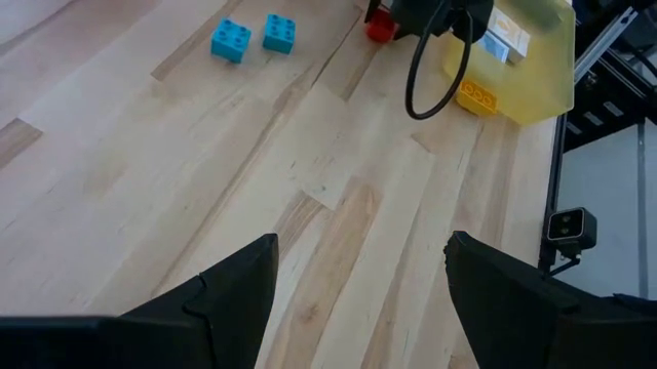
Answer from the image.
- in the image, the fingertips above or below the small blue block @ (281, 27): Below.
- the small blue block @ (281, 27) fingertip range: 33.0 centimetres.
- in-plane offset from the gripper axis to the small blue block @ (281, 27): 6.6 centimetres left, 9.8 centimetres up.
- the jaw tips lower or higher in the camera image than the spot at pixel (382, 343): Higher.
